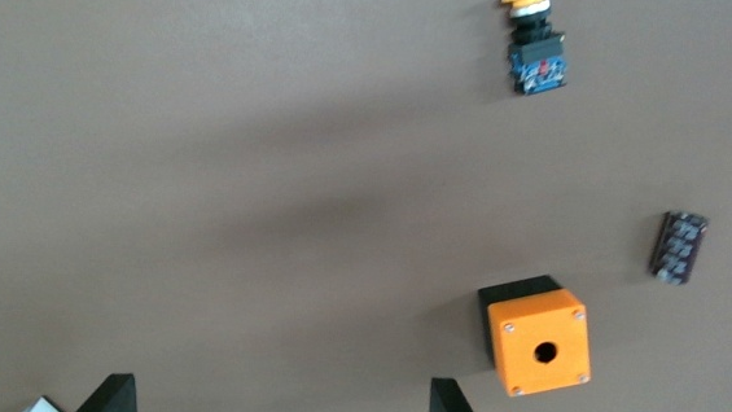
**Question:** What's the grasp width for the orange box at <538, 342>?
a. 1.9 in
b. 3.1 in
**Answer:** b. 3.1 in

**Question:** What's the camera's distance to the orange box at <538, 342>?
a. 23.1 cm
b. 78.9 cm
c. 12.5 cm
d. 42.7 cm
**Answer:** d. 42.7 cm

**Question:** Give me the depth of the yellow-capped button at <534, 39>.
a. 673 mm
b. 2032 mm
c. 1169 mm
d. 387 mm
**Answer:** d. 387 mm

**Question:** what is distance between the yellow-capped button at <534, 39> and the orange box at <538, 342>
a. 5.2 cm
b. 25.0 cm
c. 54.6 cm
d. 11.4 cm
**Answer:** b. 25.0 cm

